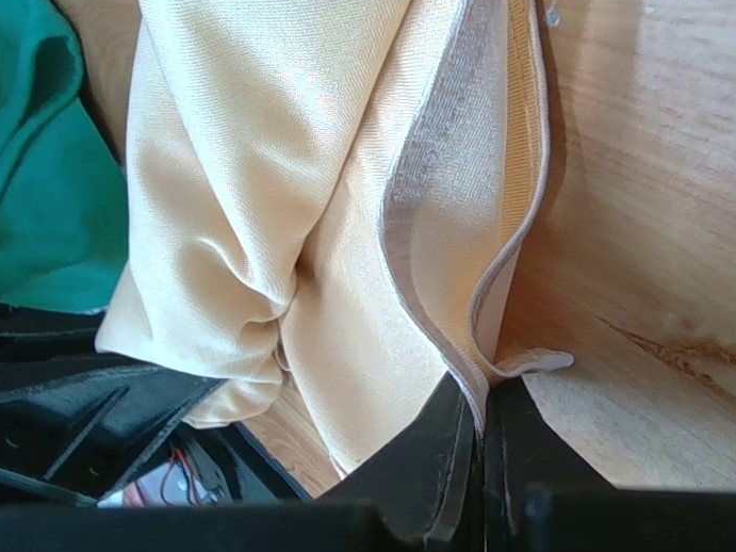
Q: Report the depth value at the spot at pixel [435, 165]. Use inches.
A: 5.0
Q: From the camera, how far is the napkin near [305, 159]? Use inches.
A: 6.1
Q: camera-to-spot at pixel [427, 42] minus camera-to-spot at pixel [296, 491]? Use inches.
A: -9.7
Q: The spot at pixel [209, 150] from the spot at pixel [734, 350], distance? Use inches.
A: 4.5
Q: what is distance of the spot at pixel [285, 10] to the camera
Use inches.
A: 5.3
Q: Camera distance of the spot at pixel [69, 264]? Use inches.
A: 13.4
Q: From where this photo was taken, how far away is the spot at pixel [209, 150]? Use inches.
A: 6.2
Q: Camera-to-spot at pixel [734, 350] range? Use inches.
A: 4.0
